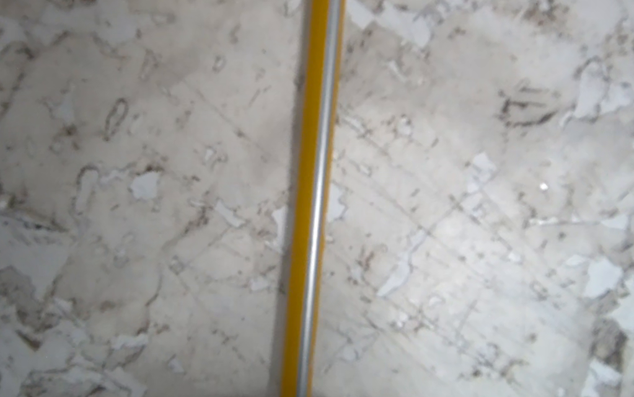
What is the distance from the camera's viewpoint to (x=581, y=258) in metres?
0.10

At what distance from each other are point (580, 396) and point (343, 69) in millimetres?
88

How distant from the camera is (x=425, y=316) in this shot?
0.316ft

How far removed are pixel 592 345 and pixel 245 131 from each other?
0.09 metres

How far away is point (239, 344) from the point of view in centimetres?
9.2

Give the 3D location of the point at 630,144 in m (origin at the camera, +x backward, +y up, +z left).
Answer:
(-0.097, 0.011, -0.067)

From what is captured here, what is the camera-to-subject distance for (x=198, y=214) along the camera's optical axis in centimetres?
8.9

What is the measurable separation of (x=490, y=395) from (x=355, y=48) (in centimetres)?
7.9

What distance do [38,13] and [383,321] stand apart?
9.6 cm

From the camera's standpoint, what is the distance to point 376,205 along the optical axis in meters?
0.09

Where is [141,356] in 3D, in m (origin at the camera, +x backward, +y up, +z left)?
(-0.090, -0.033, 0.040)

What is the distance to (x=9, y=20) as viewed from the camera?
8.1cm

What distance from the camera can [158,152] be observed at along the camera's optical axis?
8.6cm

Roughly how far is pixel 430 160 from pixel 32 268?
0.09 m

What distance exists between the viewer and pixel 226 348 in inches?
3.62

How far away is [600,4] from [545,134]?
27mm

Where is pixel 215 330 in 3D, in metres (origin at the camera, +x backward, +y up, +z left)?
(-0.091, -0.028, 0.023)

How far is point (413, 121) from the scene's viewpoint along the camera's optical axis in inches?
3.61
